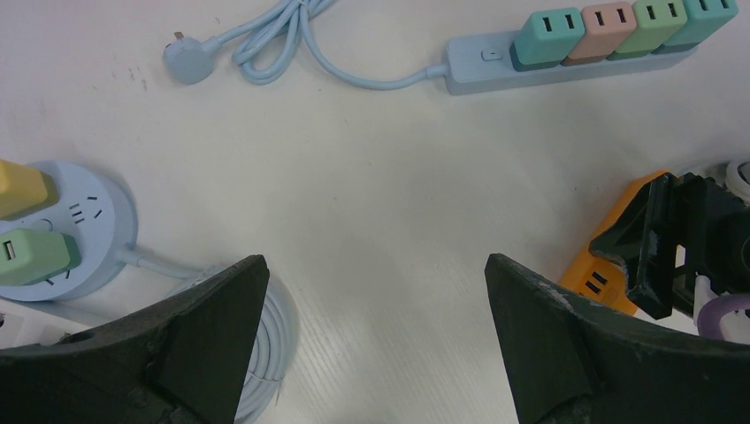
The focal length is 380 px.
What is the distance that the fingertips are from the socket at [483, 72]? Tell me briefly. About 0.243 meters straight-line.
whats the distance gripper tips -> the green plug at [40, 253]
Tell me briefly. 0.243 meters away.
